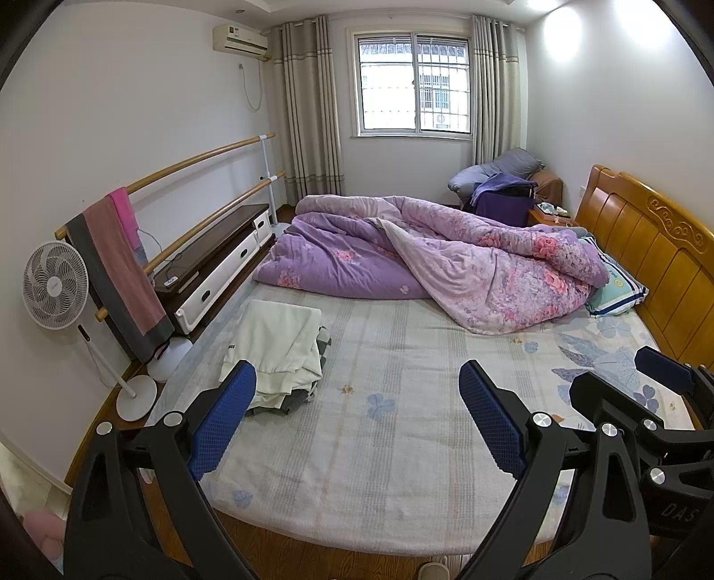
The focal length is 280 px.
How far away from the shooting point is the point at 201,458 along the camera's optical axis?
0.235 feet

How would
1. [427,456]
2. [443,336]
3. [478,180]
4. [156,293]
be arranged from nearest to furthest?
1. [427,456]
2. [443,336]
3. [156,293]
4. [478,180]

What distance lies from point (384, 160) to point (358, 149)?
0.348 meters

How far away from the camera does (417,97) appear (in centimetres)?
264.5

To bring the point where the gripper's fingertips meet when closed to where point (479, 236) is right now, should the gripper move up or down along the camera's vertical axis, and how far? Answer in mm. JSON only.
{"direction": "up", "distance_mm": 267}

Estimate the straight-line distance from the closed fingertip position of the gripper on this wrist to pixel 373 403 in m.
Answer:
0.667

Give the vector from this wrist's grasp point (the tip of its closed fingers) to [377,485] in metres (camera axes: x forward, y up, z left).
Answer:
(0.395, -0.440, -0.039)

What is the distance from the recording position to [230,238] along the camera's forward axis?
2.031 meters

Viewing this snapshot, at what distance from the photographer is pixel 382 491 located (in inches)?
20.17

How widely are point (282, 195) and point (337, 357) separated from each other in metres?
3.020

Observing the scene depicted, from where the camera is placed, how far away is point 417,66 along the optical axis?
2.415m

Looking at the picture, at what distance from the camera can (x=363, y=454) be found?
59.9 centimetres

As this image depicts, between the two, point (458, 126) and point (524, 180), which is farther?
point (458, 126)

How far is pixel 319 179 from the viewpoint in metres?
3.197

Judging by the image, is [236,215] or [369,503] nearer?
[369,503]

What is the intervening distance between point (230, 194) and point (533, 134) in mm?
3343

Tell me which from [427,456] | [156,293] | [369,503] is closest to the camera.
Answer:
[369,503]

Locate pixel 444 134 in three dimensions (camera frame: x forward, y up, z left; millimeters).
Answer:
(2786, 1797, -986)

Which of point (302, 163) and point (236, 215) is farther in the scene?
point (302, 163)

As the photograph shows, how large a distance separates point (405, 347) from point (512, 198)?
1.830m

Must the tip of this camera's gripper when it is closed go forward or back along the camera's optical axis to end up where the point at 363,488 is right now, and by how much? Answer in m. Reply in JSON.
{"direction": "forward", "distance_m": 0.391}

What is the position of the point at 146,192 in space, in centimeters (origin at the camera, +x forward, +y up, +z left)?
(136.6, 64.4, 147.1)

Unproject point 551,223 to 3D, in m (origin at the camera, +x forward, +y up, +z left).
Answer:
(1.720, 0.486, -1.483)

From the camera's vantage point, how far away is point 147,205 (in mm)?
1403

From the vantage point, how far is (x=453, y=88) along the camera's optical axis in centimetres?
251.0

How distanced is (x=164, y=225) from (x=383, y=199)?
1.574 metres

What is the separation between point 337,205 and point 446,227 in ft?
2.061
